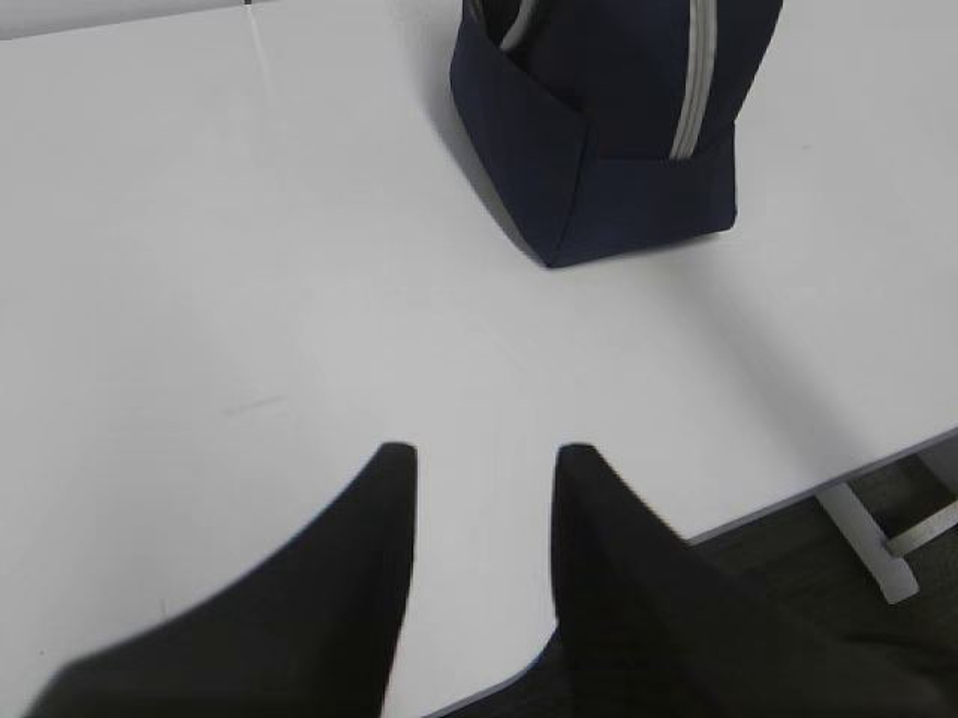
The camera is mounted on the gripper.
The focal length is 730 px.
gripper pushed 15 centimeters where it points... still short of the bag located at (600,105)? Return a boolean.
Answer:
True
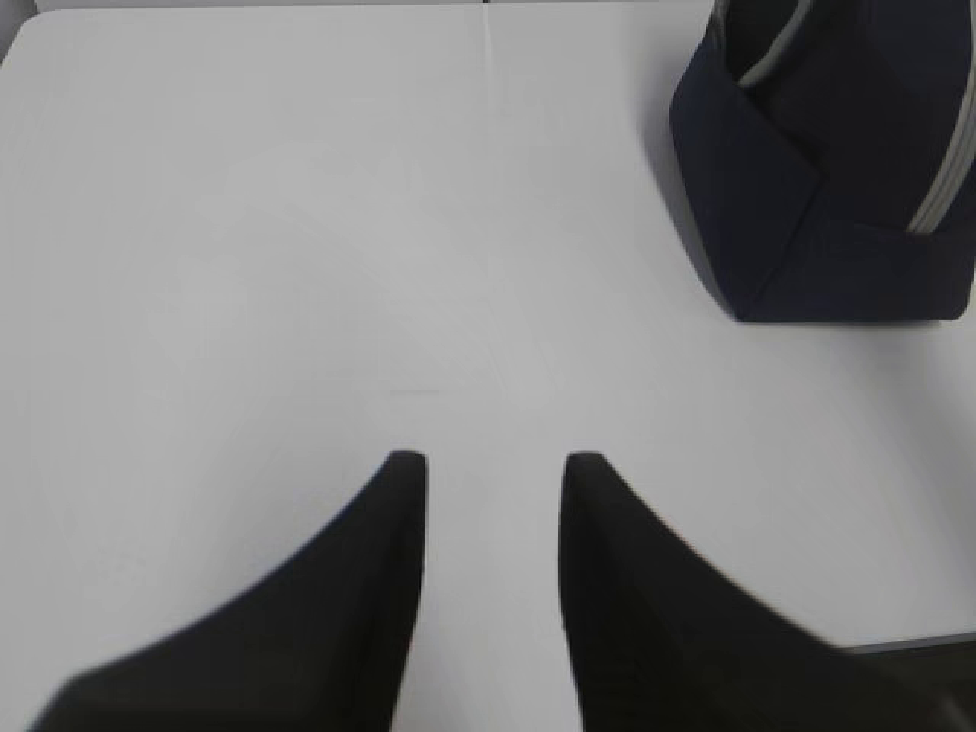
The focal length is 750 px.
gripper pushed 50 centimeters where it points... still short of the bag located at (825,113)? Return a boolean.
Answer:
False
